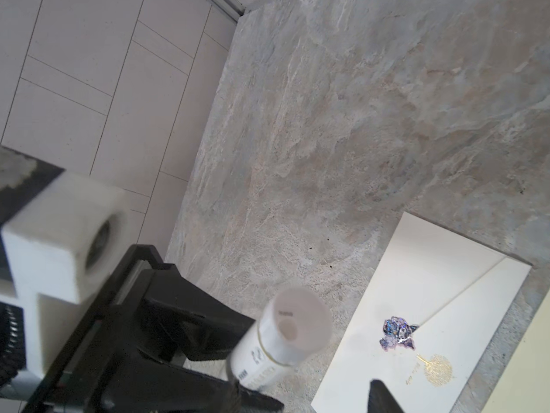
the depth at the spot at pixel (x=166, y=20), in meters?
0.661
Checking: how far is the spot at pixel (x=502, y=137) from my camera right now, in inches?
9.5
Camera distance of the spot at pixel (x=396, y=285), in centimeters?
27.3
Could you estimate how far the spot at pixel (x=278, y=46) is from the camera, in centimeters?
54.1
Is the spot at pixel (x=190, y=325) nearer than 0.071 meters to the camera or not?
no
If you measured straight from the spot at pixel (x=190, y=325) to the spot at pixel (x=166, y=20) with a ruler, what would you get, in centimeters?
67.3
